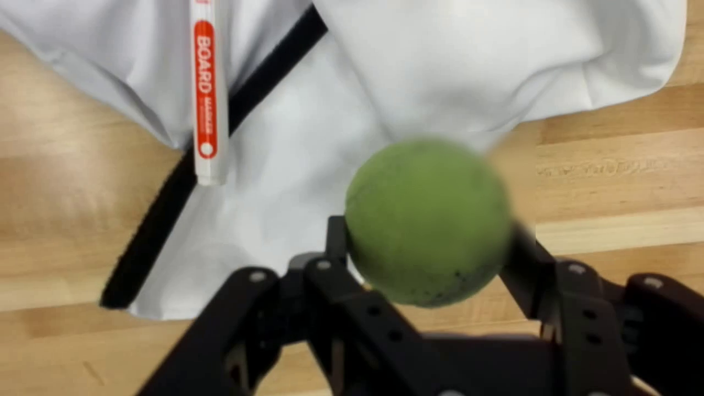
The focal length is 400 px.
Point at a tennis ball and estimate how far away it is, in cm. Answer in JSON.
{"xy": [426, 201], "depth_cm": 13.9}
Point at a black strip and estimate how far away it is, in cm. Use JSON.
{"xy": [135, 263], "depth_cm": 20.2}
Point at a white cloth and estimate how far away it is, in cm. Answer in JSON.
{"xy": [453, 69], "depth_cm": 17.8}
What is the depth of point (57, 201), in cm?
22.6
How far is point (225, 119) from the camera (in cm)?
18.8
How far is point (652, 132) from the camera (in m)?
0.231
